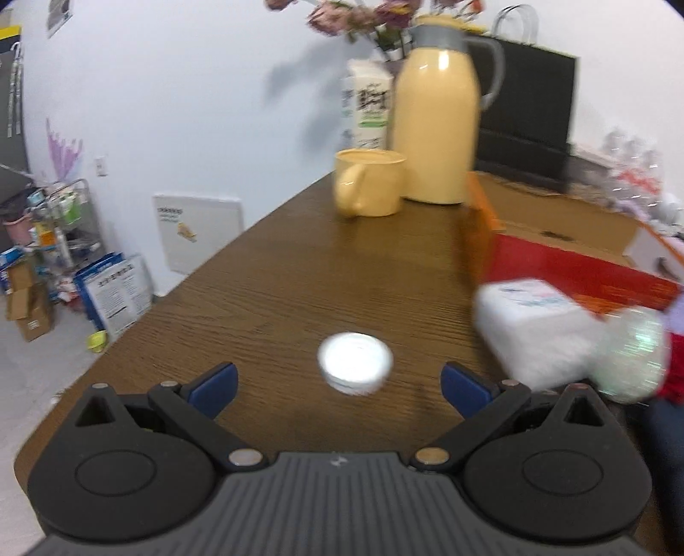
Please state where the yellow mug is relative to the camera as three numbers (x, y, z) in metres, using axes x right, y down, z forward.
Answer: 0.036, -0.136, 0.383
